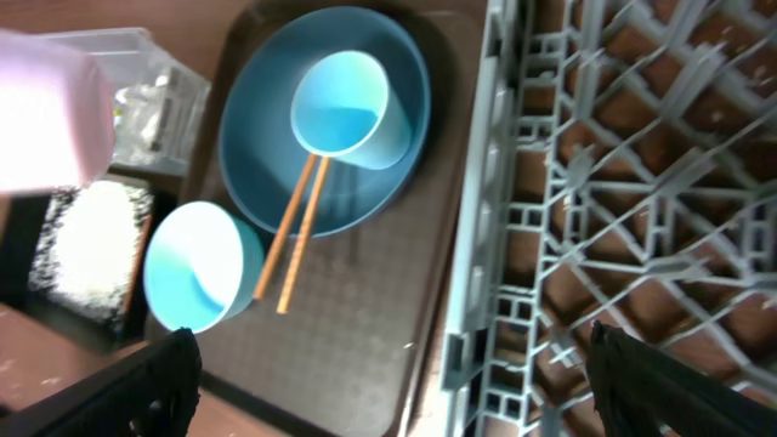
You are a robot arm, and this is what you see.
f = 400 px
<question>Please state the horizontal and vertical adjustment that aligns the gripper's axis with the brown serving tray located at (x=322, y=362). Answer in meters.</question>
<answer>0.056m left, then 0.189m down</answer>
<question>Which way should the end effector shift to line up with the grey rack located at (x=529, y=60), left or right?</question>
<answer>Right</answer>
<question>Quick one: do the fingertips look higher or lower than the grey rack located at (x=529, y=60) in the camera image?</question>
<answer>Lower</answer>
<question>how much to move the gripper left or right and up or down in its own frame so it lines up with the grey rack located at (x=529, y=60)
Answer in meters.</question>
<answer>0.110m right, then 0.056m up</answer>
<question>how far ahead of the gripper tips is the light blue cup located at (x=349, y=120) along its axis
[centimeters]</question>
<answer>26.2cm</answer>
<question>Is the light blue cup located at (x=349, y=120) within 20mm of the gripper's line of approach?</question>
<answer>No</answer>
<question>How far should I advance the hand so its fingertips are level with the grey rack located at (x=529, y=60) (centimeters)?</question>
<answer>25.4cm</answer>
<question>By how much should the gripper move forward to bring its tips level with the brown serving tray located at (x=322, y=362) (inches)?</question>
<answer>7.5in</answer>
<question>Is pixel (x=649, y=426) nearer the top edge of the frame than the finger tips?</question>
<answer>No</answer>
